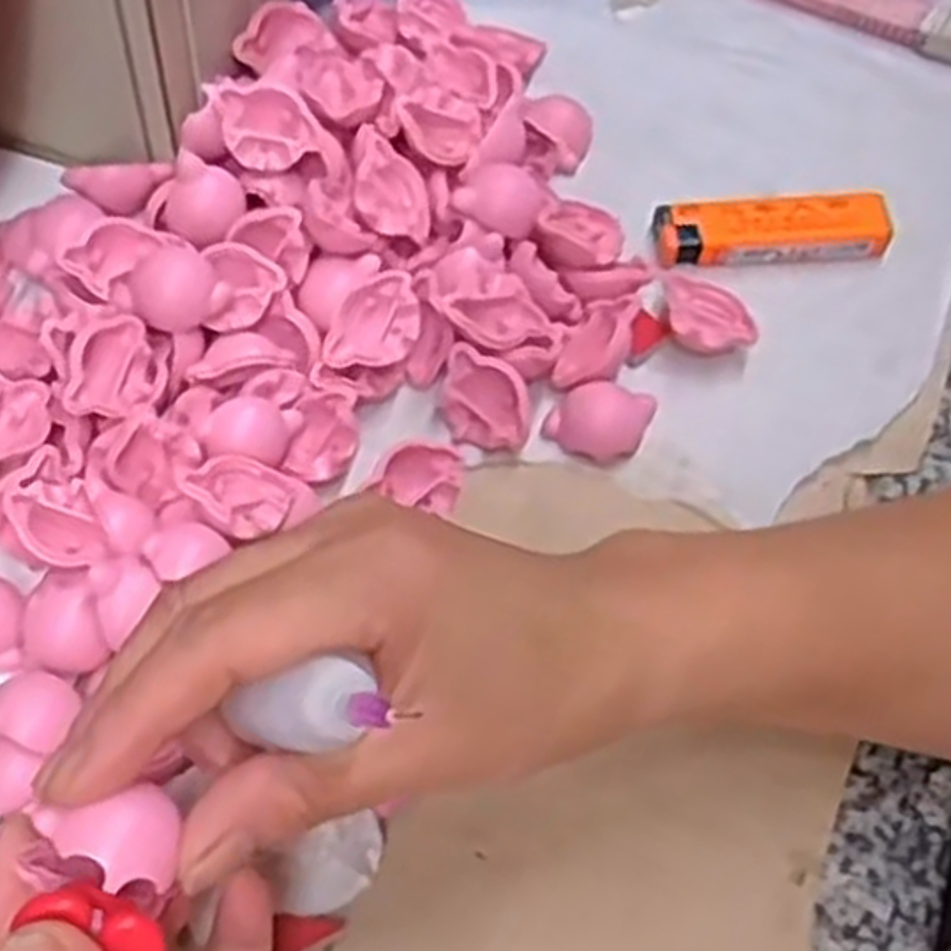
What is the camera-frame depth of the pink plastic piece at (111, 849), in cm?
26.7
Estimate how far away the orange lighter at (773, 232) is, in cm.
45.7
